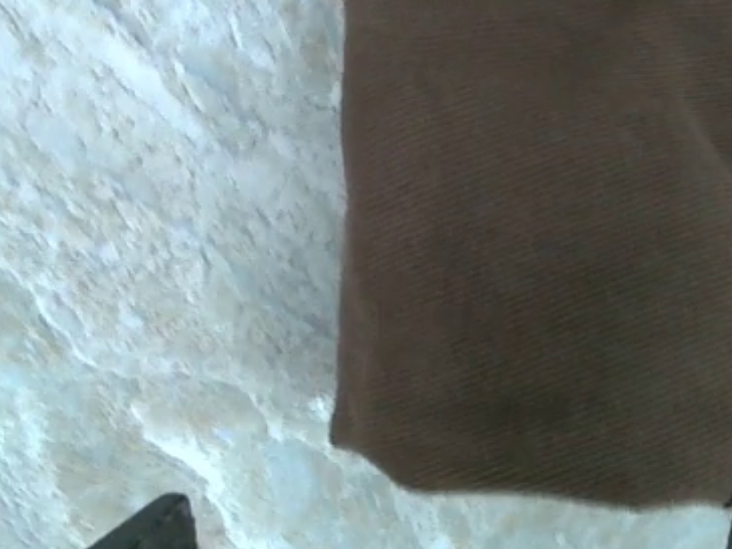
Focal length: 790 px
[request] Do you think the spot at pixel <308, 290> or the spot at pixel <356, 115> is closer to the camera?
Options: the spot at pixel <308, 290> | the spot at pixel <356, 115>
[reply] the spot at pixel <356, 115>
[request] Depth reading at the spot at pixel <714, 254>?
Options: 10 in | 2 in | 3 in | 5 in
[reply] 5 in
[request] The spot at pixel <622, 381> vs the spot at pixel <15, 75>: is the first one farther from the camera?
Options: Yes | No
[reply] No
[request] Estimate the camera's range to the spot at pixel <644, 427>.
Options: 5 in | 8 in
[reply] 5 in
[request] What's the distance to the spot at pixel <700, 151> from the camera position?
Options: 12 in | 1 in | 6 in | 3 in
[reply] 6 in
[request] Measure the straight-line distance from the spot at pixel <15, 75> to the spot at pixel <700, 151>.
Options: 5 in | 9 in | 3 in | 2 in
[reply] 5 in
